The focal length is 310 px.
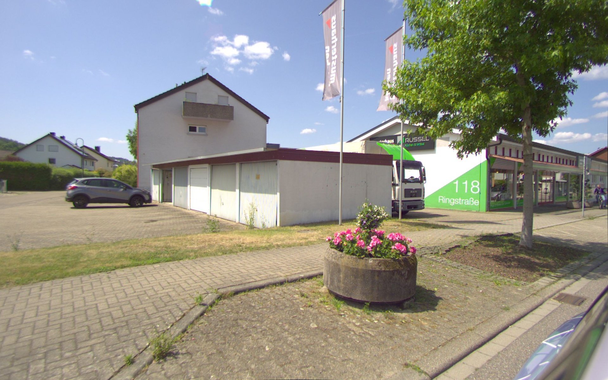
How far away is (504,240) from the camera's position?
7.65 m

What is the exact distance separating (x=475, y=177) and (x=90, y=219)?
19.7 metres

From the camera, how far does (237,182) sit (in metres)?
11.6

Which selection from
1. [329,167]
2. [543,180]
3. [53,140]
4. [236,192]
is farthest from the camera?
[53,140]

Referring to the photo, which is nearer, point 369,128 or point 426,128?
point 426,128

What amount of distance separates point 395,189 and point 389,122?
1076cm

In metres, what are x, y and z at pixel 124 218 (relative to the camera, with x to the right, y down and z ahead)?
(-6.99, 1.21, 12.53)

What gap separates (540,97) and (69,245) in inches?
404

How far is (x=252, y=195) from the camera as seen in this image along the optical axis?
425 inches

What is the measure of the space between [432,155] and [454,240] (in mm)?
14747

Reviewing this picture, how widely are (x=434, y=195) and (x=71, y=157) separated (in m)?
79.0

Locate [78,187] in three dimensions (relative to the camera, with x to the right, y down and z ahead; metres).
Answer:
(-11.29, 0.06, 16.05)

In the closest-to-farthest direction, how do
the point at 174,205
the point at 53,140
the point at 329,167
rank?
the point at 329,167, the point at 174,205, the point at 53,140

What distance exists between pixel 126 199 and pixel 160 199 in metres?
3.21

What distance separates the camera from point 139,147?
2619 centimetres

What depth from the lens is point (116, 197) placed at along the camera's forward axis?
55.9 feet

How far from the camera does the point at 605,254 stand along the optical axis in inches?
283

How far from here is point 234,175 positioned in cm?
1195

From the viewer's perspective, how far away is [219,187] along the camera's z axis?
42.6 feet

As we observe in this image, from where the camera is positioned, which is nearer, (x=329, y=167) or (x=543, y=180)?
(x=329, y=167)

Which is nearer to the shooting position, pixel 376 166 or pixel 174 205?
pixel 376 166

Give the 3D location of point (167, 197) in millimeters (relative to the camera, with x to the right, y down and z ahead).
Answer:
(-8730, 697, 20647)

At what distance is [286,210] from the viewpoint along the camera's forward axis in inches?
375
